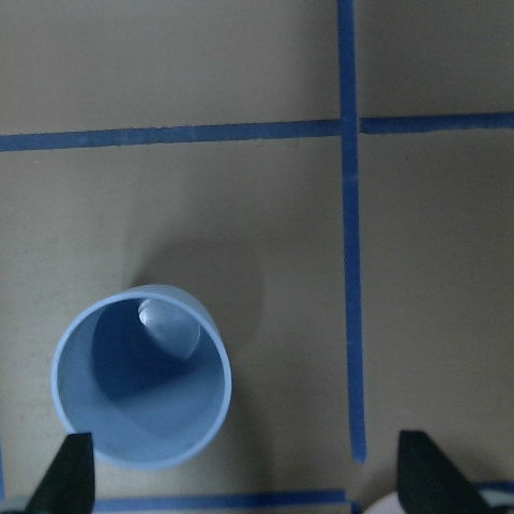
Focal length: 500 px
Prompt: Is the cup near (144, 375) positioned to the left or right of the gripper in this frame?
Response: left

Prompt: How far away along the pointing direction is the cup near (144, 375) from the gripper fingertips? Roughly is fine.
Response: around 6 in

